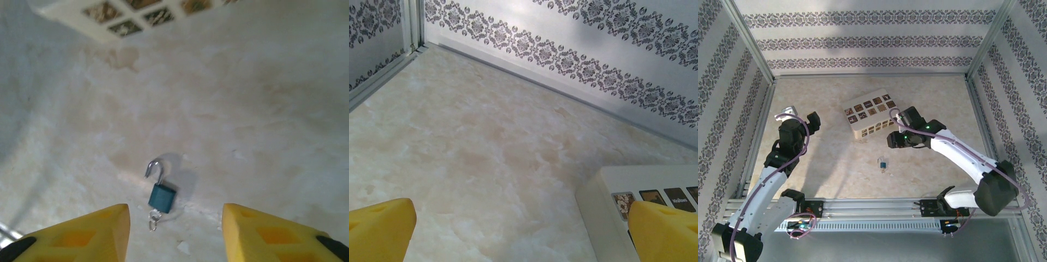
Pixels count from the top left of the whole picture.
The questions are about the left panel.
### How far is the padlock at pixel (161, 197) from where the picture was taken? [cm] No need to be exact. Answer in JSON.
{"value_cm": 22}

### gripper axis vs the padlock at pixel (161, 197): inside 3.5 cm? Answer in JSON.
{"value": false}

